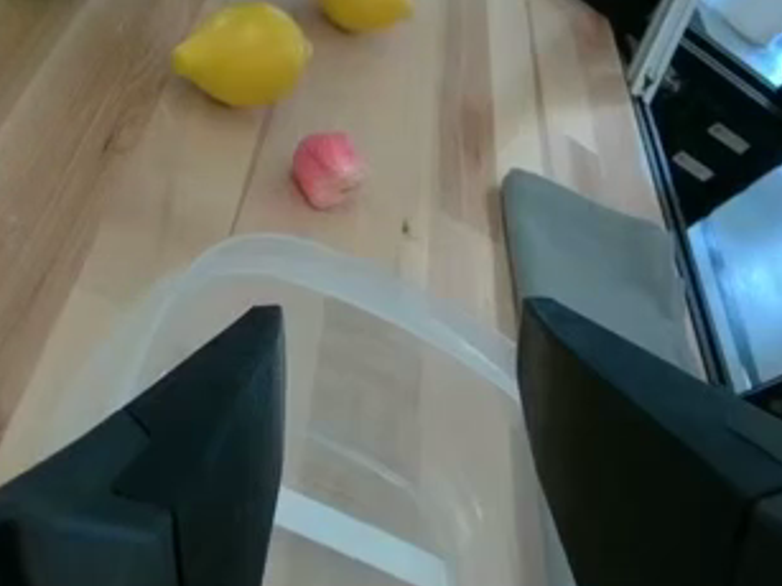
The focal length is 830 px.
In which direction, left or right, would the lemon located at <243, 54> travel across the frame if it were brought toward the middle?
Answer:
right
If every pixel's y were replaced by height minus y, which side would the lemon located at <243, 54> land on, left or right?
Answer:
left
